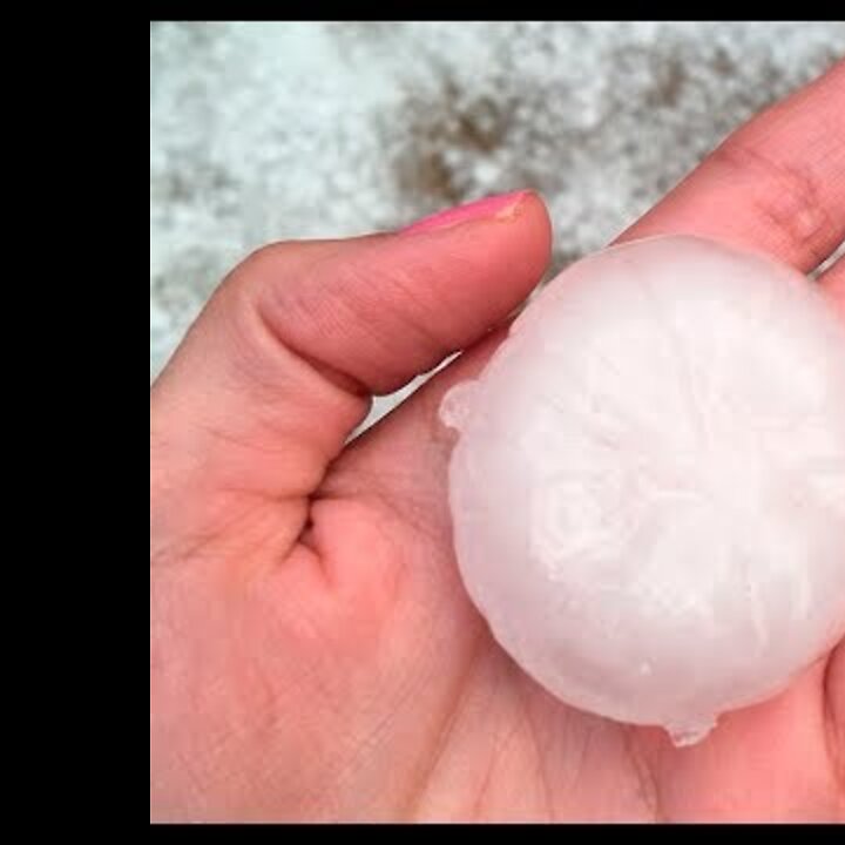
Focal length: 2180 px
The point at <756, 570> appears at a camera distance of 29.1 cm.
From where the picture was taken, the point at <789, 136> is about 34.2 cm away.
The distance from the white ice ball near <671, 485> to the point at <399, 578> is 4.3 cm.
